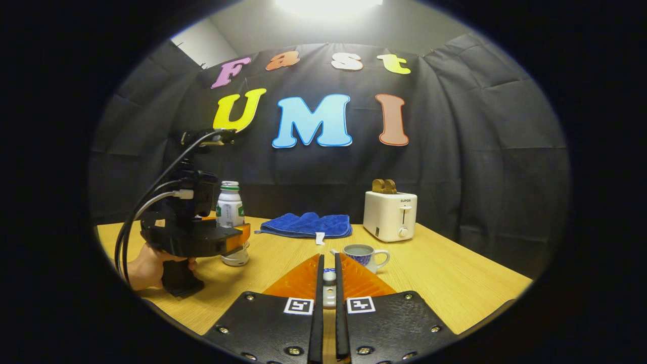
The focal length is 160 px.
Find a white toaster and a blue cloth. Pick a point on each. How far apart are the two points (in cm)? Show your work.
White toaster: at (390, 216), depth ≈ 42.9 cm
Blue cloth: at (306, 225), depth ≈ 50.8 cm
Gap across the image ≈ 25.5 cm
Depth gap = 50.8 - 42.9 = 7.9 cm
Distance = sqrt(gap across the image^2 + depth gap^2) = sqrt(25.5^2 + 7.9^2) = 26.7 cm
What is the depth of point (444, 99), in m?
0.547
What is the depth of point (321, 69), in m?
0.707
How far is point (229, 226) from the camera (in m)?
0.258
